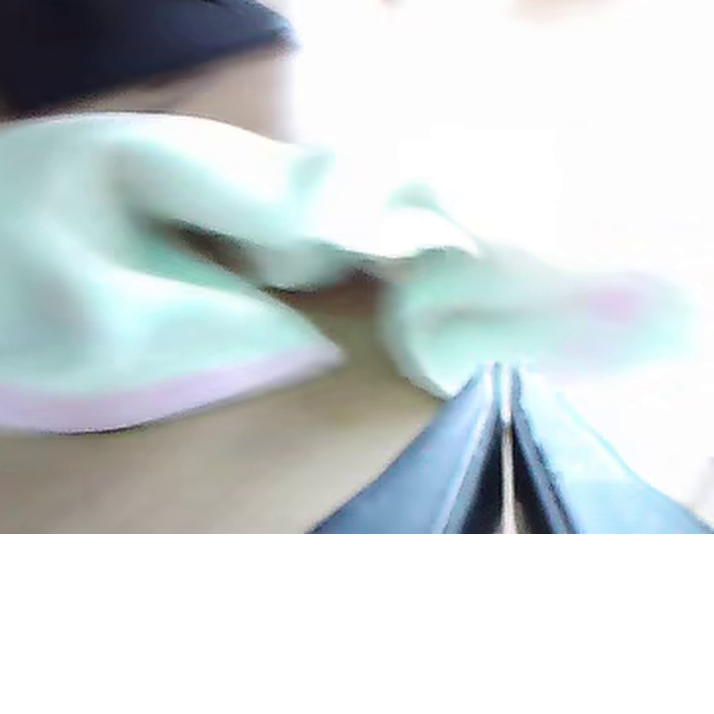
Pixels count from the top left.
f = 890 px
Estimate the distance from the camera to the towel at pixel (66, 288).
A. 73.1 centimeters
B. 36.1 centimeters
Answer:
B. 36.1 centimeters
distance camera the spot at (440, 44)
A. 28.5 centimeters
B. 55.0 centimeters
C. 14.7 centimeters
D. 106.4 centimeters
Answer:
B. 55.0 centimeters
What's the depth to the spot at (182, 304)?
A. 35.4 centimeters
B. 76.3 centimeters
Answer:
A. 35.4 centimeters
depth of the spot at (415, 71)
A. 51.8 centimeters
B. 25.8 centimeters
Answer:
A. 51.8 centimeters
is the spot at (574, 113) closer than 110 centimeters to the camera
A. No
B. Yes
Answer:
B. Yes
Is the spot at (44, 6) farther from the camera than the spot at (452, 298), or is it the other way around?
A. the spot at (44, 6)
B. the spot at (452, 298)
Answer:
A. the spot at (44, 6)
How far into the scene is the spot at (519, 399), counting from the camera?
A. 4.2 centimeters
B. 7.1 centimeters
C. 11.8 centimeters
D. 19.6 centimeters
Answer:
C. 11.8 centimeters
